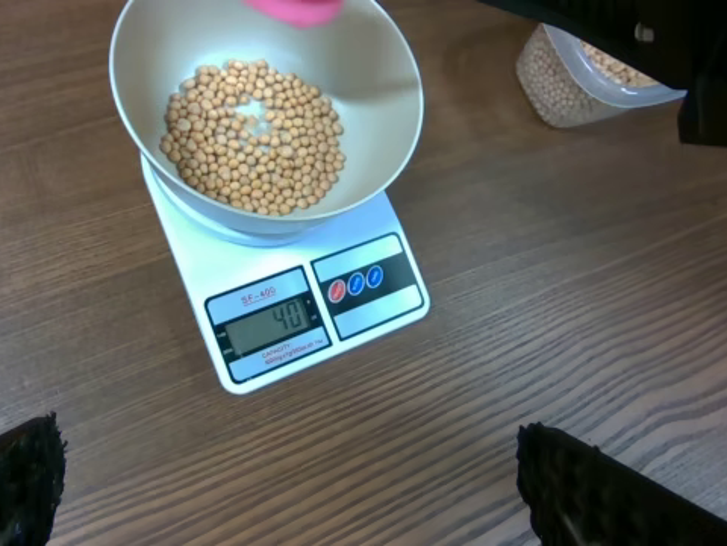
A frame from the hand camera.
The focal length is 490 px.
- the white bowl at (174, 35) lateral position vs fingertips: 75 millimeters left
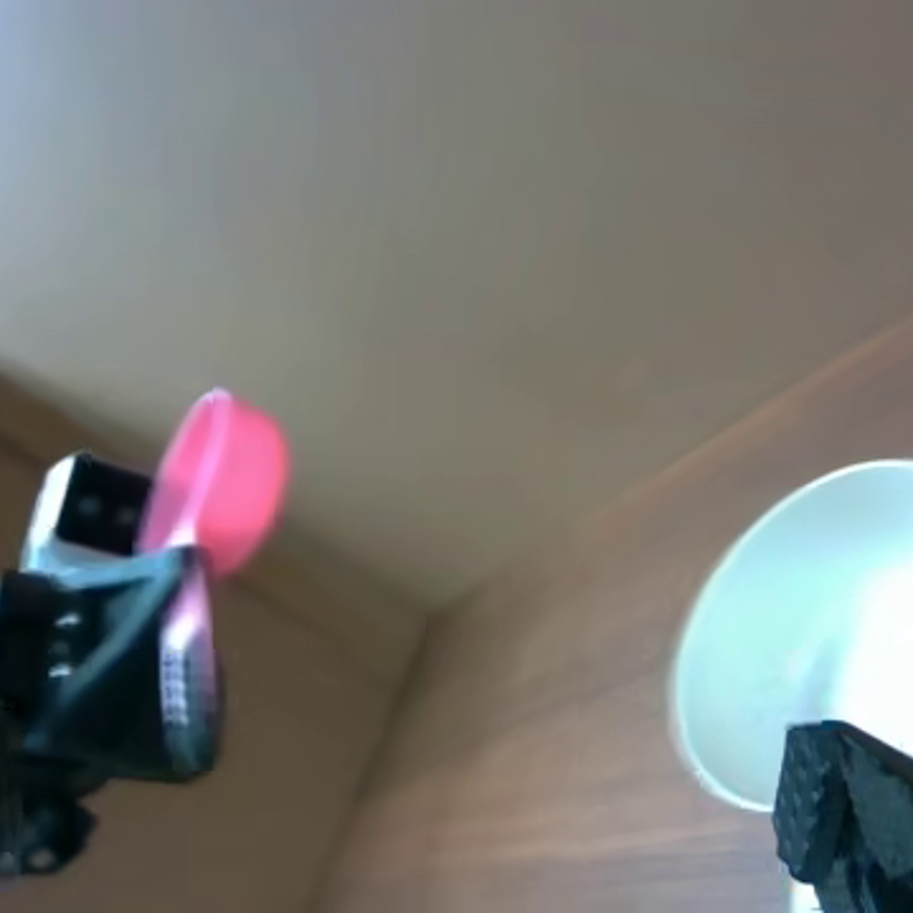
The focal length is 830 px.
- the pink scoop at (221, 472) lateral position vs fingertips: 68 millimeters left
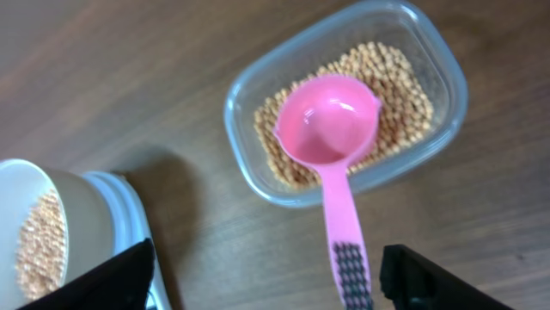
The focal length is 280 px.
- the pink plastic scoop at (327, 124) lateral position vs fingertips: 41 millimeters right
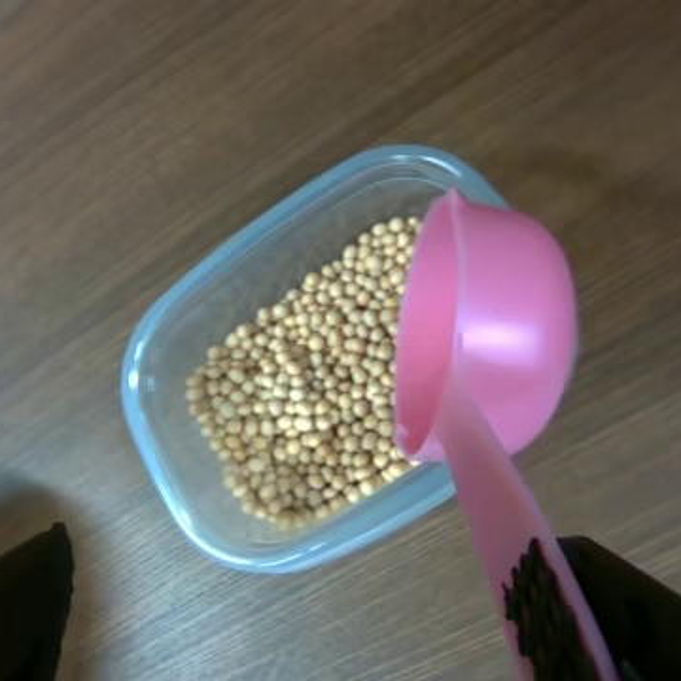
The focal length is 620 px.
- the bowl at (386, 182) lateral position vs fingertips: 26 millimeters right
